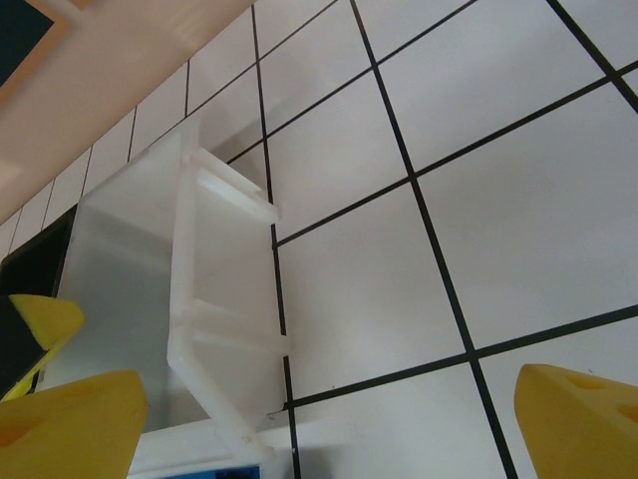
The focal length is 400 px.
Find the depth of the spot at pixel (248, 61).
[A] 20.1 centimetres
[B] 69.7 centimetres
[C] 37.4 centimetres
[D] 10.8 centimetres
C
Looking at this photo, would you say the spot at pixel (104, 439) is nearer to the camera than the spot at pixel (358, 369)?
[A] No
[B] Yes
B
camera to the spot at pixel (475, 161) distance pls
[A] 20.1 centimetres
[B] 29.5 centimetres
A
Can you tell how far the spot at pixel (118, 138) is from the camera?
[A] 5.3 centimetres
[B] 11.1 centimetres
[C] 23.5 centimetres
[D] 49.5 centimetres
D
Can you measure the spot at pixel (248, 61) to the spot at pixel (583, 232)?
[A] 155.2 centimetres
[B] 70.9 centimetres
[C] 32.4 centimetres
C
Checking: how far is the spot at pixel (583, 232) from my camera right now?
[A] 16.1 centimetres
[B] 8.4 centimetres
A
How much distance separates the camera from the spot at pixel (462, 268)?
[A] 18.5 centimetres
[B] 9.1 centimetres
A
